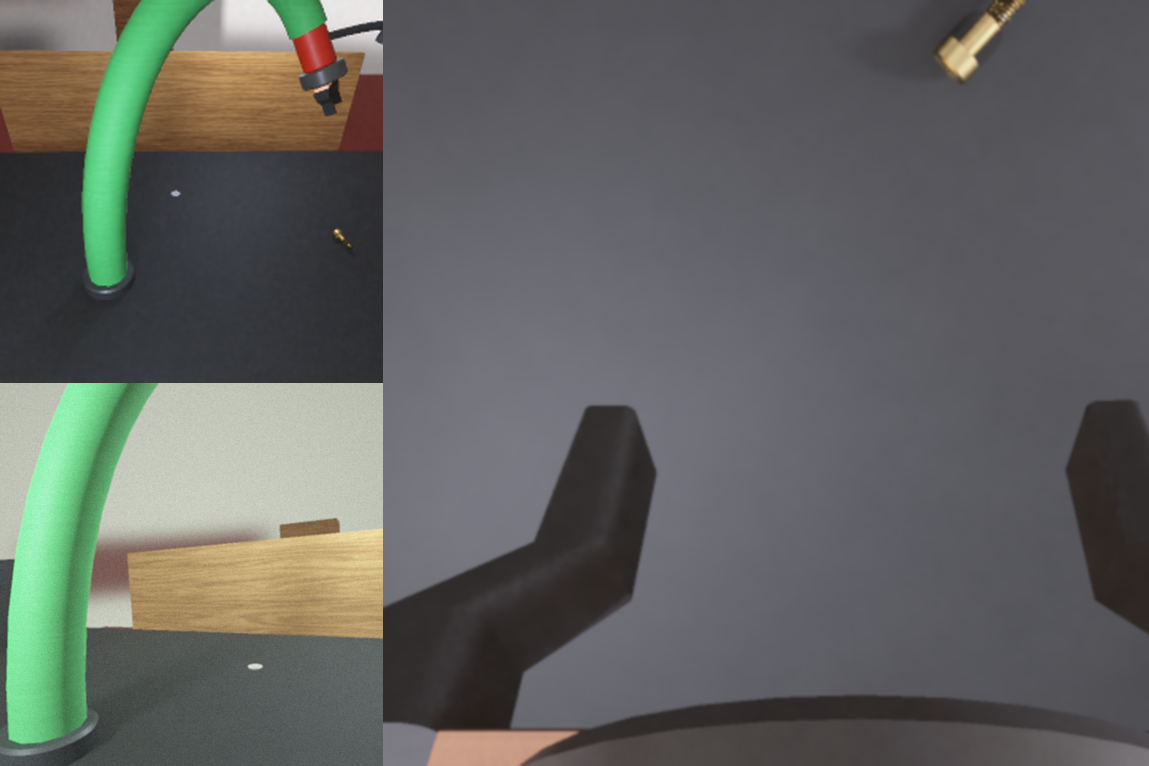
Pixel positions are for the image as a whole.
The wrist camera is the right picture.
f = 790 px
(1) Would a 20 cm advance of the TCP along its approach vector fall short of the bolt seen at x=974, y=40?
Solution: Yes.
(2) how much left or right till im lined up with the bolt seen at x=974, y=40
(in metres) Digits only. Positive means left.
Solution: -0.050
